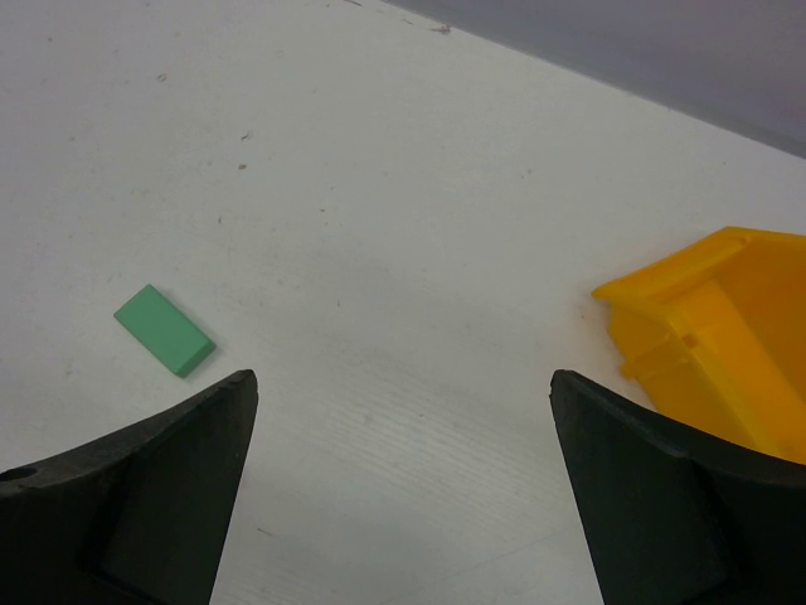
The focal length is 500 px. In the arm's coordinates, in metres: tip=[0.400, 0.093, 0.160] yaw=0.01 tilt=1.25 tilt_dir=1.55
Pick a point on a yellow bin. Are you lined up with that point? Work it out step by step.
Yellow bin: pixel (746, 377)
Spot straight below the gripper: (388, 439)
Offset right in the image ≈ 0.248 m
Offset up in the image ≈ 0.045 m
Image right, in the arm's axes = (cos(yaw), sin(yaw)) = (cos(0.01), sin(0.01)) = (1.000, 0.010)
Image up, in the arm's axes = (-sin(yaw), cos(yaw)) = (-0.010, 1.000)
Move = offset right * image right + offset up * image up = 0.248 * (1.000, 0.010) + 0.045 * (-0.010, 1.000) = (0.248, 0.047) m
New position = tip + move = (0.400, 0.093) + (0.248, 0.047) = (0.648, 0.140) m
Distance to move = sqrt(0.248^2 + 0.047^2) = 0.252 m
Lined up (within 0.02 m)? 0.252 >= 0.02, so no
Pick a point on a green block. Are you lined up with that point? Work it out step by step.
Green block: pixel (149, 315)
Spot straight below the gripper: (388, 439)
Offset right in the image ≈ -0.151 m
Offset up in the image ≈ 0.072 m
Image right, in the arm's axes = (cos(yaw), sin(yaw)) = (cos(0.01), sin(0.01)) = (1.000, 0.010)
Image up, in the arm's axes = (-sin(yaw), cos(yaw)) = (-0.010, 1.000)
Move = offset right * image right + offset up * image up = -0.151 * (1.000, 0.010) + 0.072 * (-0.010, 1.000) = (-0.152, 0.070) m
New position = tip + move = (0.400, 0.093) + (-0.152, 0.070) = (0.248, 0.163) m
Distance to move = sqrt((-0.152)^2 + 0.070^2) = 0.167 m
Lined up (within 0.02 m)? 0.167 >= 0.02, so no
